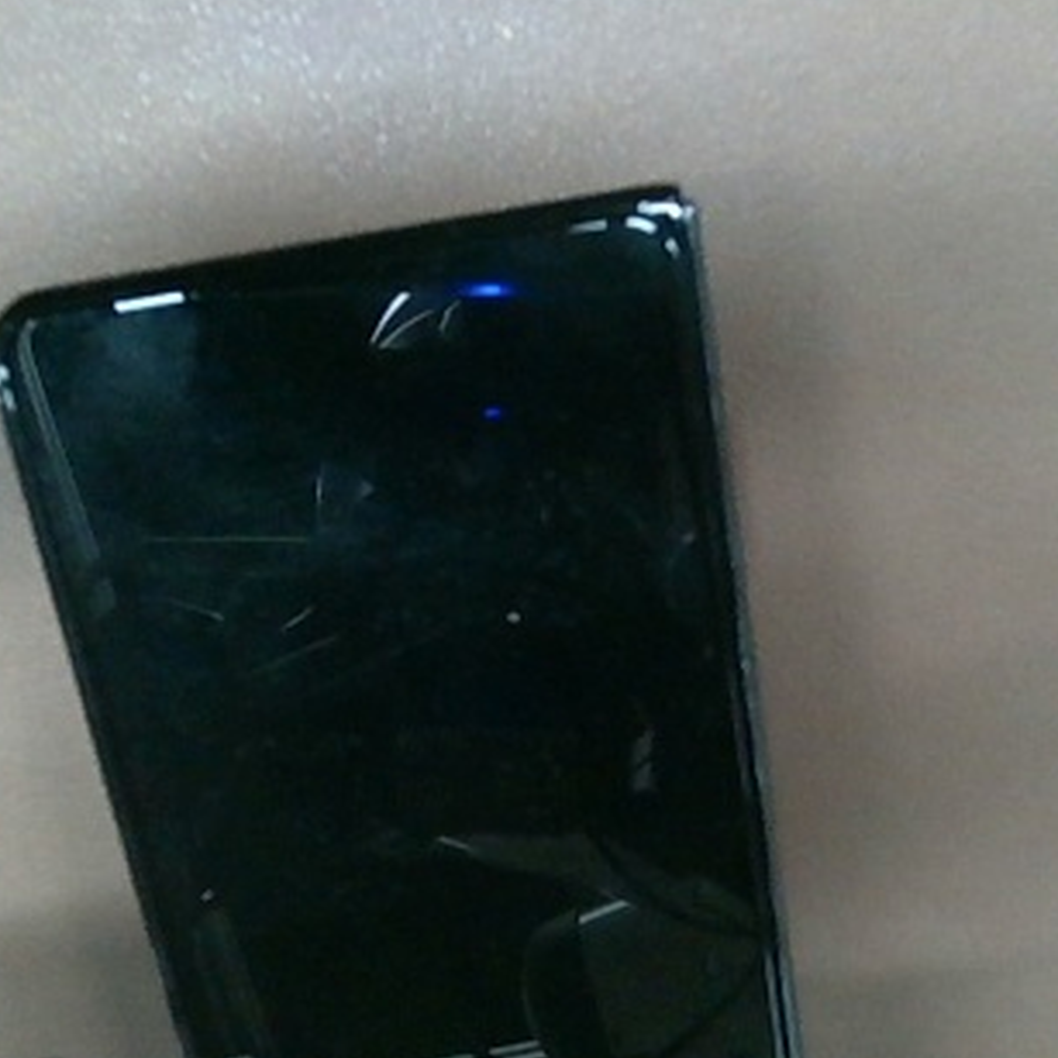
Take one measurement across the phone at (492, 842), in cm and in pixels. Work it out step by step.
Real size ≈ 6.5 cm
Edge pixels: (137, 886), (763, 809)
Size in pixels = √((763 - 137)² + (886 - 809)²) = 631 px
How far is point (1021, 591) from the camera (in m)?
0.153
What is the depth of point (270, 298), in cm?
11.9
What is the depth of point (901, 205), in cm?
14.0
